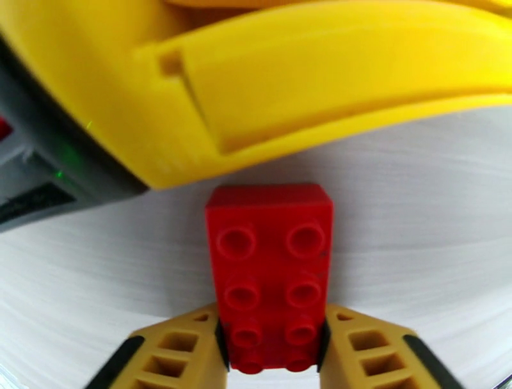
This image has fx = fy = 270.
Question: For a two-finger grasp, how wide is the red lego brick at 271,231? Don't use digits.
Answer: Thirty-one millimetres.

